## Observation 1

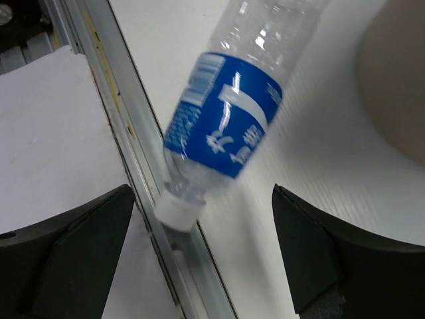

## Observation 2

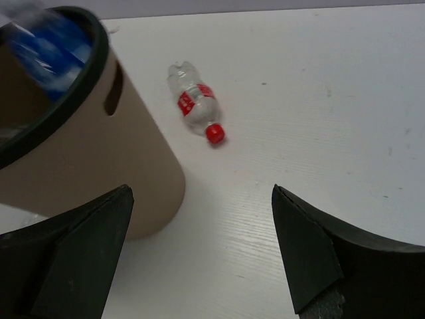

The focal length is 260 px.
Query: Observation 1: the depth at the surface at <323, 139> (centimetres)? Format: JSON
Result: {"estimate_cm": 20.1}
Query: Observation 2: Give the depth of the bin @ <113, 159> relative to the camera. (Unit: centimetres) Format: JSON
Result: {"estimate_cm": 24.9}
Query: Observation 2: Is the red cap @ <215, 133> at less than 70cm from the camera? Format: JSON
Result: {"estimate": true}
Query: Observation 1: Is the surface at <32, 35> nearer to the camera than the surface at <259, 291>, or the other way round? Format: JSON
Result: {"estimate": "surface at <259, 291>"}
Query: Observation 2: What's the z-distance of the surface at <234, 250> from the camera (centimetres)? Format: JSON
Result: {"estimate_cm": 34.3}
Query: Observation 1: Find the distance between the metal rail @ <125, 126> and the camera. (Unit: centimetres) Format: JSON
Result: {"estimate_cm": 21.9}
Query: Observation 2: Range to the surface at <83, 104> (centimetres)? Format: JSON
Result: {"estimate_cm": 19.3}
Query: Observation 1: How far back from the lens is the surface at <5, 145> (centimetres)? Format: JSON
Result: {"estimate_cm": 22.9}
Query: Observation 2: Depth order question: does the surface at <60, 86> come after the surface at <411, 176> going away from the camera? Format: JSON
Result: {"estimate": false}
